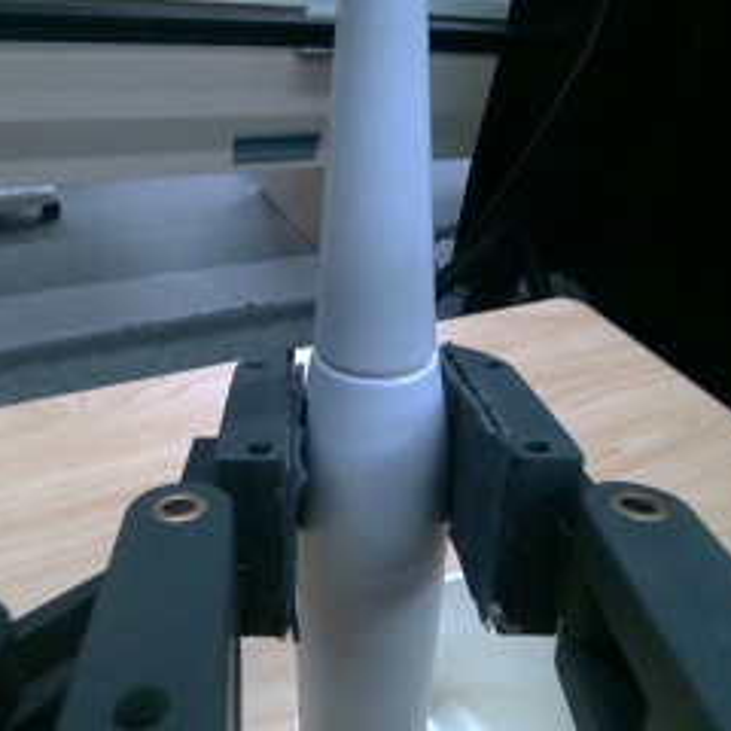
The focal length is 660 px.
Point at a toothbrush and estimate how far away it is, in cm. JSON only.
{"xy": [373, 540], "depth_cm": 9.4}
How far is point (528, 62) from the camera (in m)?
1.39
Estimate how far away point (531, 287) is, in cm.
148.0
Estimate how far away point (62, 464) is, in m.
0.41
